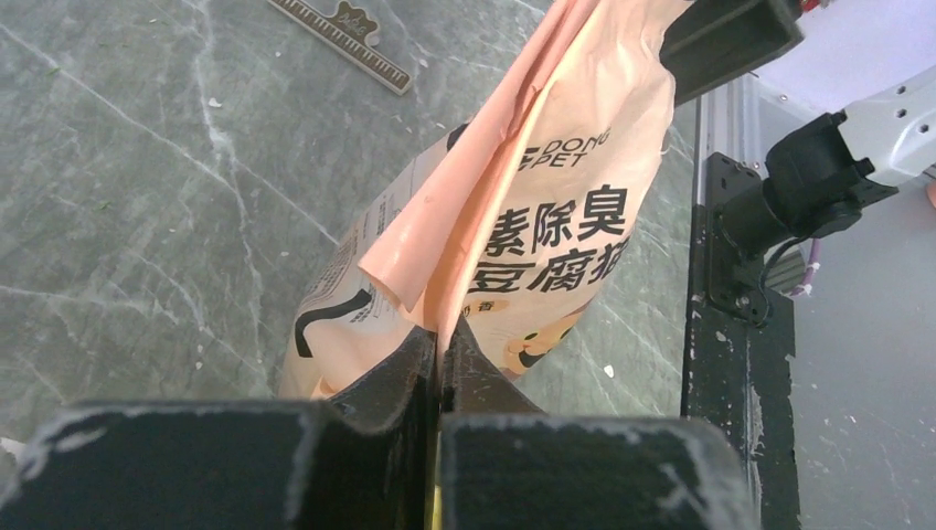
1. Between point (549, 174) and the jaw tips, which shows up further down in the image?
The jaw tips
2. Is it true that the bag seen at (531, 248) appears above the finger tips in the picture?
Yes
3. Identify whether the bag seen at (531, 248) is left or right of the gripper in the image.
right
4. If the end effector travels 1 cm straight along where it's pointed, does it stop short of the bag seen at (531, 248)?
Yes
